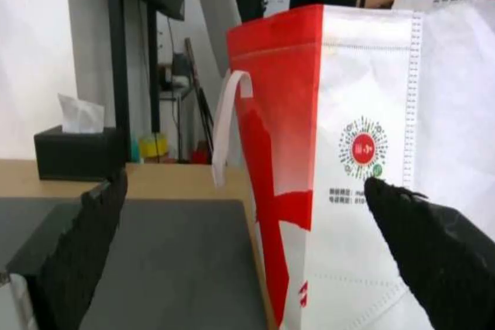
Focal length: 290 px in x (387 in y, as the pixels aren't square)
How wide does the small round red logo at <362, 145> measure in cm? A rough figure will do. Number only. 2
